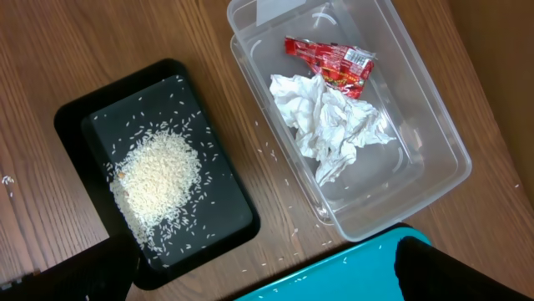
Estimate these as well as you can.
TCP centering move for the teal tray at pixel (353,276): 0.131 meters right / 0.283 meters down
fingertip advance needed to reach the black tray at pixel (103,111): 0.304 meters
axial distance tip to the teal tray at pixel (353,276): 0.218 meters
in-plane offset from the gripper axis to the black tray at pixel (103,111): 0.239 meters left / 0.047 meters down
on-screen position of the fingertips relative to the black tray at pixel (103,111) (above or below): below
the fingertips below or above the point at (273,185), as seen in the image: below
